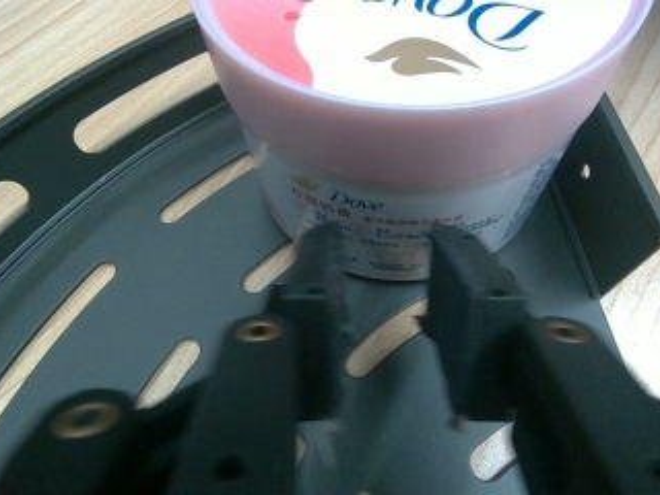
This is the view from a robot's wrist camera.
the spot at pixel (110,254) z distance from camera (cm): 14.7
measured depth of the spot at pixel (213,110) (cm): 16.9
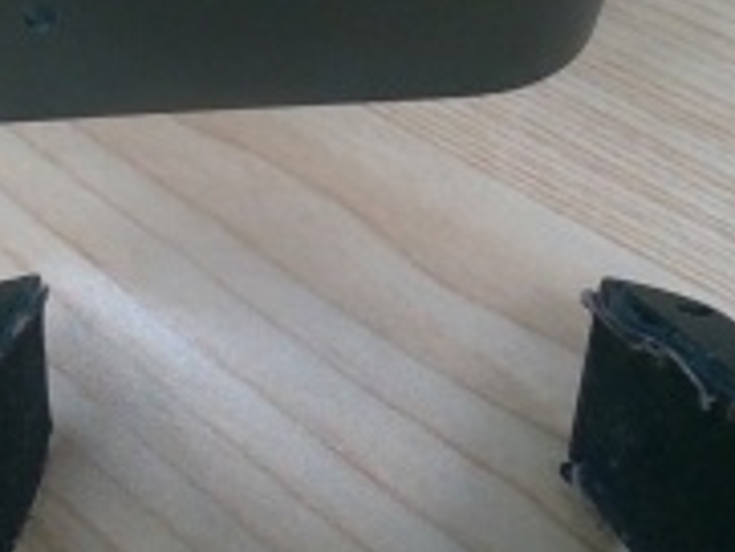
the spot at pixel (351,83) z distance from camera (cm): 13.3
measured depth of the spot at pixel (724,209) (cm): 13.5
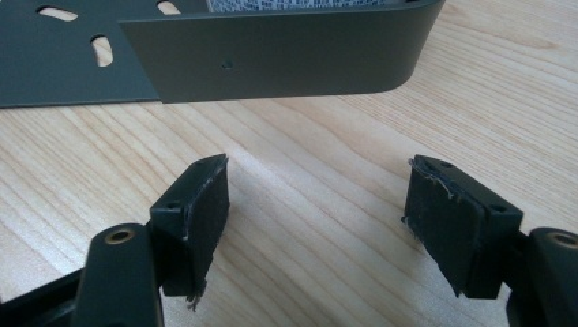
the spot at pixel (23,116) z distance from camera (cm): 12.9
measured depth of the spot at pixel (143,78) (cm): 13.7
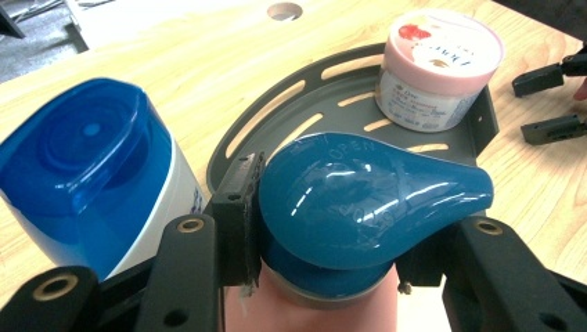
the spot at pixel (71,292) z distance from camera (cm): 5.4
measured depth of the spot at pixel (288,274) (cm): 8.3
